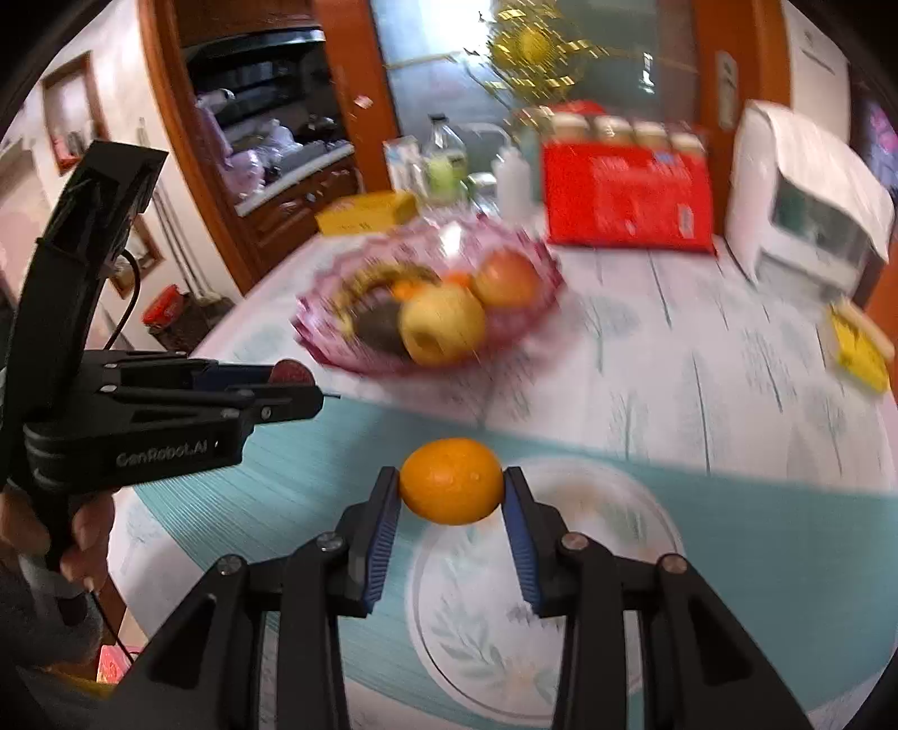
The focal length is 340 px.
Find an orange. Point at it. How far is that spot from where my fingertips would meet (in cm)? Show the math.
Where the fingertips would meet: pixel (453, 481), depth ≈ 12.9 cm
Orange: pixel (452, 480), depth ≈ 10.5 cm
Forward = object depth - fingertip depth = 10.5 - 12.9 = -2.4 cm
Right of the fingertips ≈ 0.0 cm
Down from the fingertips ≈ -0.7 cm
Total distance = sqrt(forward^2 + right^2 + down^2) = sqrt((-2.4)^2 + 0.0^2 + (-0.7)^2) = 2.5 cm
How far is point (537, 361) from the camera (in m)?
0.329
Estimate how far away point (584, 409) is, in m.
0.287
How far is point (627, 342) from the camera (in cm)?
32.7
